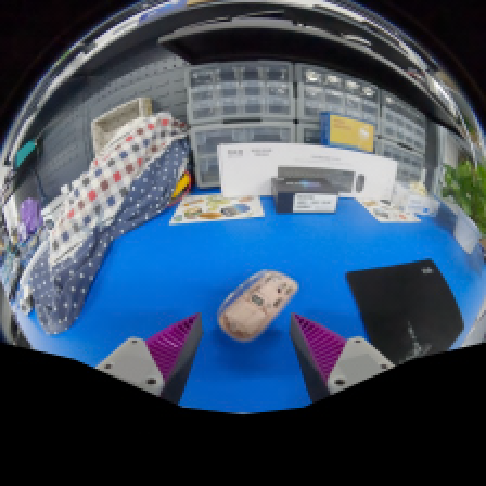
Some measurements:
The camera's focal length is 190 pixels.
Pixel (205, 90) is 30.8 centimetres above the tabletop.
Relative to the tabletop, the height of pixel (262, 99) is 26.5 centimetres.
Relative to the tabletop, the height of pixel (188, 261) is 0.0 centimetres.
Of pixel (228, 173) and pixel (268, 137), pixel (228, 173) is lower.
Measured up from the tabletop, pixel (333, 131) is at 18.6 centimetres.
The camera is 20.4 centimetres above the tabletop.
